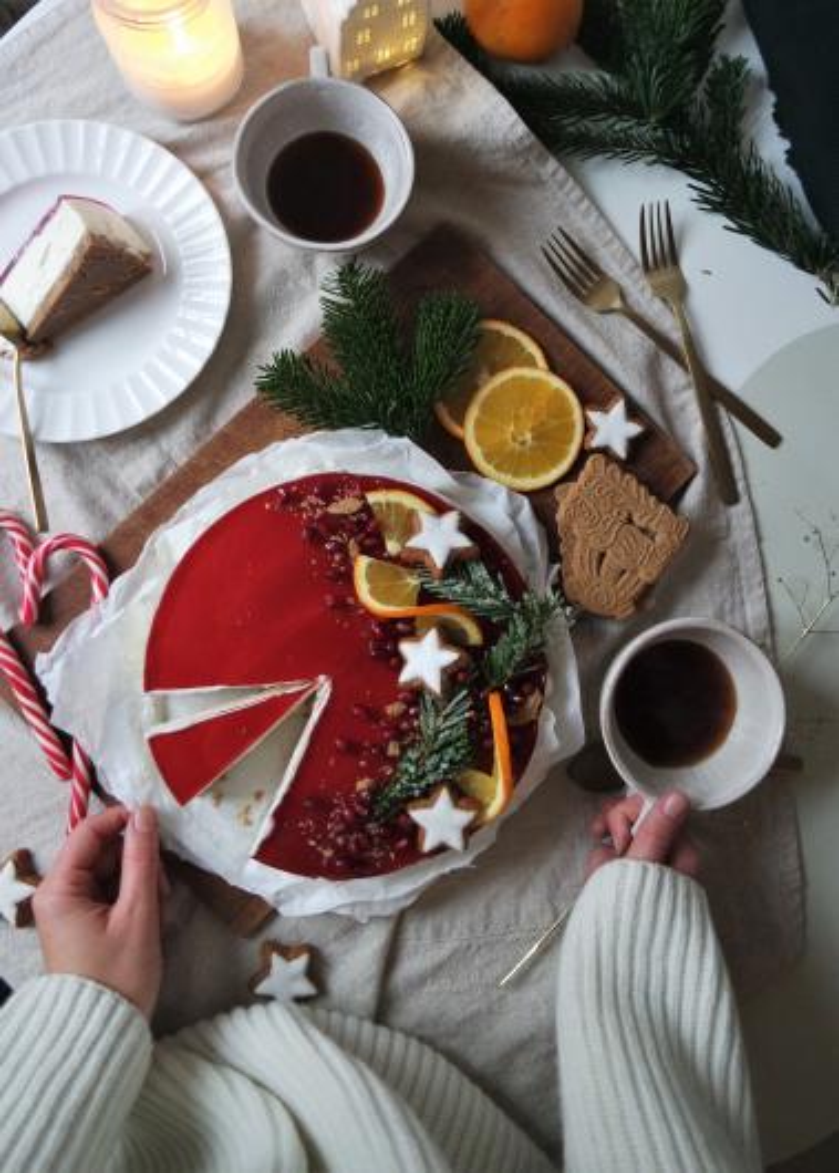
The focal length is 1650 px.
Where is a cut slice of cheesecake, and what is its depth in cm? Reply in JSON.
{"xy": [220, 738], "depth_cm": 85.8}
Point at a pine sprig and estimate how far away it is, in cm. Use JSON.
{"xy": [375, 357], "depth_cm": 86.2}
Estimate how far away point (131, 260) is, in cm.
87.0
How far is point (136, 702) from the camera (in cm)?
86.6
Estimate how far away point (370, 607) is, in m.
0.850
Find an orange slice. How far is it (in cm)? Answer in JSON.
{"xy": [499, 775], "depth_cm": 85.3}
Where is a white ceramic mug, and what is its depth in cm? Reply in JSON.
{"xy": [740, 738], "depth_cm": 87.5}
